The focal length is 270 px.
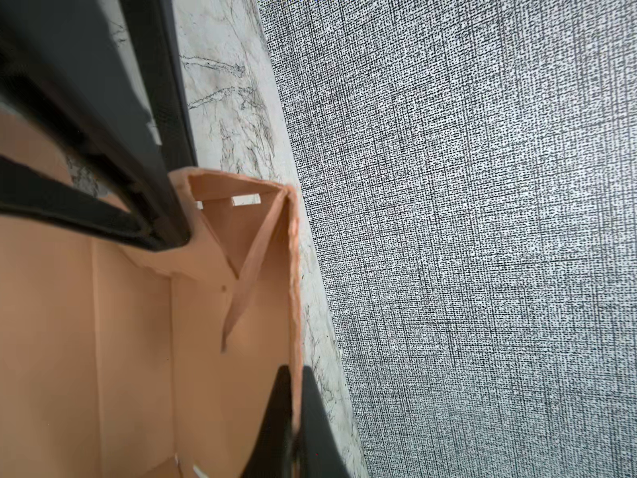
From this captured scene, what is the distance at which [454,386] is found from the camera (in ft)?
1.59

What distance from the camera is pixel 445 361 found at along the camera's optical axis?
1.564ft

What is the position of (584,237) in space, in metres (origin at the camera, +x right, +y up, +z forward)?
(0.340, 0.003, 0.374)

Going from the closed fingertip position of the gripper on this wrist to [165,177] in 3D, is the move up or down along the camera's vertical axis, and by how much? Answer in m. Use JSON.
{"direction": "up", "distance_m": 0.061}

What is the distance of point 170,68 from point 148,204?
0.119 feet

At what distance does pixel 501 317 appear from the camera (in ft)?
1.42

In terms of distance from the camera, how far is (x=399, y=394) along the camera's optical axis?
0.52 meters

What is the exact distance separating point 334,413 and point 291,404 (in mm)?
406

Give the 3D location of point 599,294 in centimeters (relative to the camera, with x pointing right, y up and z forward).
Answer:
(36.5, -6.6, 38.5)

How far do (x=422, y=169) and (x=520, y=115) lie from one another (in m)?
0.13

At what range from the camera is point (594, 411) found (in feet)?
1.39

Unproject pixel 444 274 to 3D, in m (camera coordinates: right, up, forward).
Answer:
(0.196, -0.051, 0.443)

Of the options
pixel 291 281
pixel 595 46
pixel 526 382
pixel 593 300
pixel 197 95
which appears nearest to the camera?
pixel 291 281

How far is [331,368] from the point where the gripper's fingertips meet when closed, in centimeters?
36.9

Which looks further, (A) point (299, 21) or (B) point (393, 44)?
(A) point (299, 21)

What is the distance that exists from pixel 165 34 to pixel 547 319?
526 mm

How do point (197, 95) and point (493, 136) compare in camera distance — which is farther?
point (493, 136)

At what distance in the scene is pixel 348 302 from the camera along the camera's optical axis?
1.634 ft

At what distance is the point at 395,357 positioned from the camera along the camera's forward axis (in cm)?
50.2

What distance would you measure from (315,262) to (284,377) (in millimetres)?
352

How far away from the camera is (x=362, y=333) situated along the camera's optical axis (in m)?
0.51

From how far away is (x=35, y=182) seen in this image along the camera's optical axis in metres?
0.06

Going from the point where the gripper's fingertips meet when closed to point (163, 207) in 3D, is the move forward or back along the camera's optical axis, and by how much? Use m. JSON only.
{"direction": "back", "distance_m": 0.028}

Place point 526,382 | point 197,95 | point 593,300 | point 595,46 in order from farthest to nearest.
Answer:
point 526,382 > point 593,300 > point 595,46 > point 197,95

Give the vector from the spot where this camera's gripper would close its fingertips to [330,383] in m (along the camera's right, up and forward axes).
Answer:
(0.025, -0.160, 0.327)

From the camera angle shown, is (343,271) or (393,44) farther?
(343,271)

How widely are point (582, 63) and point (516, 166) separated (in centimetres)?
11.8
